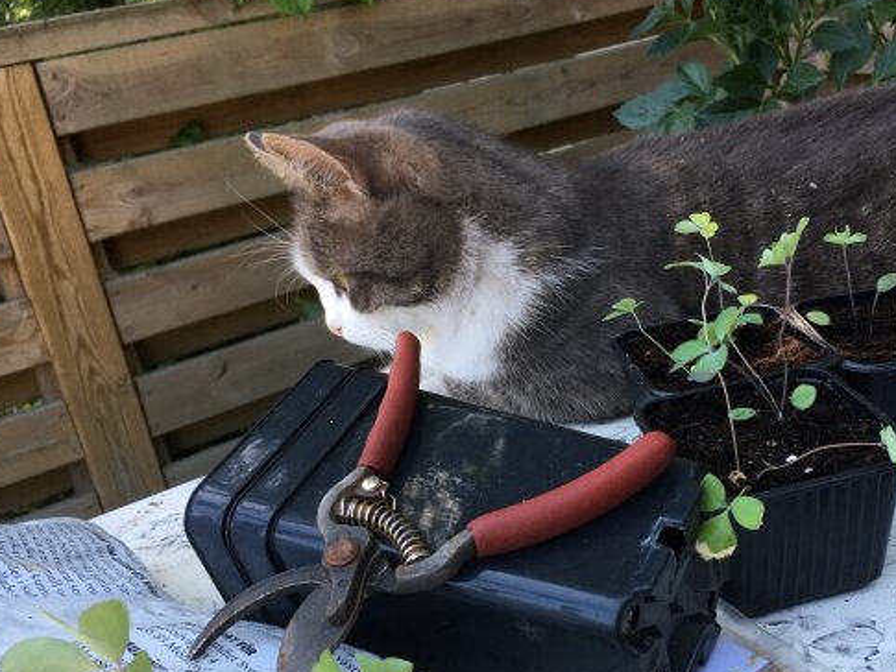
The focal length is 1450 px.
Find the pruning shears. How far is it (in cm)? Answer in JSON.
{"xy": [385, 523], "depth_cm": 55.2}
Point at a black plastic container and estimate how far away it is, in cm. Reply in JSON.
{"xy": [499, 612], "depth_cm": 53.2}
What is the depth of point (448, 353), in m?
0.90
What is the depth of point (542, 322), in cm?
88.5
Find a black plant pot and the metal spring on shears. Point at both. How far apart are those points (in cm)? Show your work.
Black plant pot: at (810, 521), depth: about 61.1 cm
Metal spring on shears: at (387, 527), depth: about 55.1 cm
Offset across the image: about 17.1 cm
Depth offset = 61.1 - 55.1 = 6.0 cm
Straight-line distance = sqrt(offset across the image^2 + depth offset^2) = sqrt(17.1^2 + 6.0^2) = 18.1 cm
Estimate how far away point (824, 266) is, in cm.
90.8
